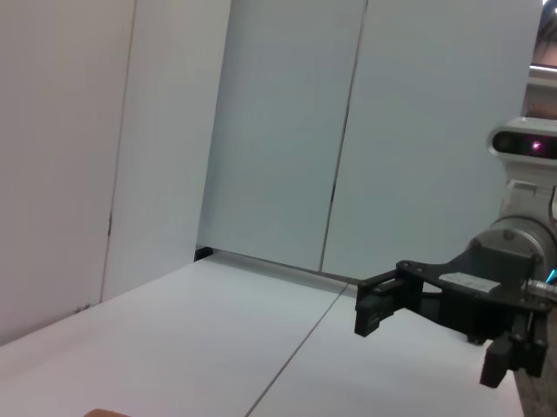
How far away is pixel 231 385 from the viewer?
67.2cm

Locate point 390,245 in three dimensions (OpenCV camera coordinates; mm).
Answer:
(240, 71, 1082)

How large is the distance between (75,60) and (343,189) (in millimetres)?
582

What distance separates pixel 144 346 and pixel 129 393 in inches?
4.75

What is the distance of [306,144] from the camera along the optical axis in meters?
1.110

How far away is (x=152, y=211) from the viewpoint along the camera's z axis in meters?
0.975

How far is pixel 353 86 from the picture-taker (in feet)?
3.496

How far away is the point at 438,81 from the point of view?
101.8 cm

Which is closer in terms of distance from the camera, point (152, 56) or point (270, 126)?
point (152, 56)

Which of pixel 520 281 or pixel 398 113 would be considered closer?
pixel 520 281

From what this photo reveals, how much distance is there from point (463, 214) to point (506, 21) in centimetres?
36.2

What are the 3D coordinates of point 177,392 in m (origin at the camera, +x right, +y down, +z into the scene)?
(-0.114, 0.219, 0.642)

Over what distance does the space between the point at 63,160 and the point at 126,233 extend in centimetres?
20.8

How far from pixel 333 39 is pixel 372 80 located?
114 millimetres

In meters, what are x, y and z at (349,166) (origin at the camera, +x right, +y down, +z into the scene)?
(0.158, -0.092, 1.090)

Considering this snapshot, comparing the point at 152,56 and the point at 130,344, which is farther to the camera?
the point at 152,56

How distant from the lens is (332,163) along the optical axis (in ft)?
3.607

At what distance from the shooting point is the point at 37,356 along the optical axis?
683 mm

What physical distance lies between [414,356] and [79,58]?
0.659 meters

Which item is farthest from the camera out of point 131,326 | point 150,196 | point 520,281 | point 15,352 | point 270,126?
point 270,126

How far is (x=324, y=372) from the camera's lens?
2.432 ft

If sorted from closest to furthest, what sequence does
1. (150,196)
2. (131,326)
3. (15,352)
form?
(15,352) < (131,326) < (150,196)

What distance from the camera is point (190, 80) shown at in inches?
39.89
